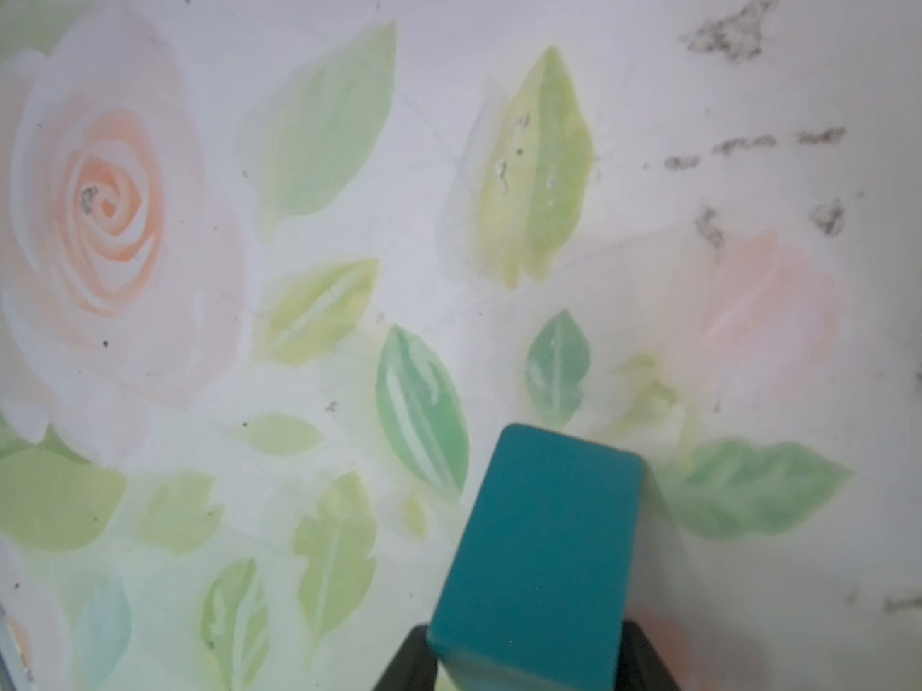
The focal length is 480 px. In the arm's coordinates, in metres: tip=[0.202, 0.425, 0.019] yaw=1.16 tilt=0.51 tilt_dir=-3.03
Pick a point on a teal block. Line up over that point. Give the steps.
Teal block: at (547, 552)
Where the gripper would land: (527, 643)
Gap right in the image ~ 0.006 m
Gap up in the image ~ 0.020 m
Image right, in the arm's axes = (cos(yaw), sin(yaw)) = (cos(1.16), sin(1.16)) = (0.399, 0.917)
Image up, in the arm's axes = (-sin(yaw), cos(yaw)) = (-0.917, 0.399)
Move = gap right * image right + gap up * image up = 0.006 * (0.399, 0.917) + 0.020 * (-0.917, 0.399) = (-0.016, 0.013) m
Goal = tip + move = (0.202, 0.425) + (-0.016, 0.013) = (0.186, 0.438) m
Length of the move = sqrt((-0.016)**2 + 0.013**2) = 0.021 m
Lined up already (within 0.02 m)? 0.021 >= 0.02, so no
